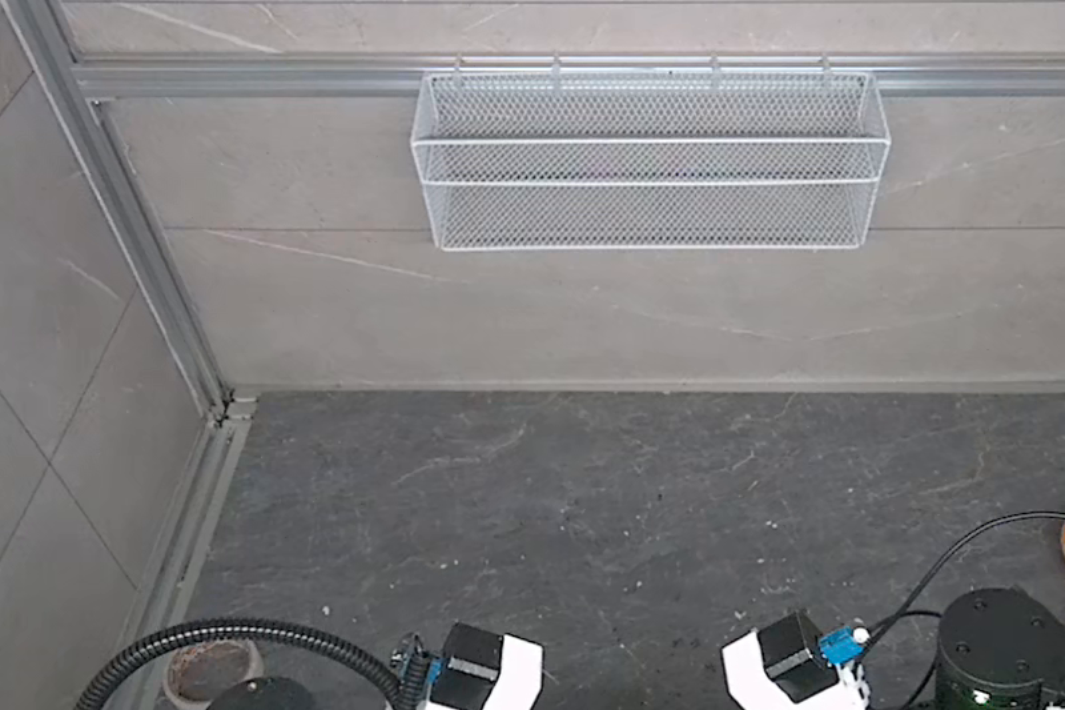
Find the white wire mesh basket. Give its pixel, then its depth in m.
(495, 173), 0.952 m
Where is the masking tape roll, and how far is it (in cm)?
(200, 672), 98.2 cm
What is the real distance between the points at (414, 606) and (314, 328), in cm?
39.4
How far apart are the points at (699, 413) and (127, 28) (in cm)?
71.9
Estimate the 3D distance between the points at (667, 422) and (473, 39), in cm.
49.0
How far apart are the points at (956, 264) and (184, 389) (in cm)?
95.0
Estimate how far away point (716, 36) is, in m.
0.914
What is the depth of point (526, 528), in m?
1.094
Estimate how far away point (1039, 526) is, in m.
1.090
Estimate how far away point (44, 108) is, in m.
0.920
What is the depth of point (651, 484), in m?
1.136
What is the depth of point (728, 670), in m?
0.473
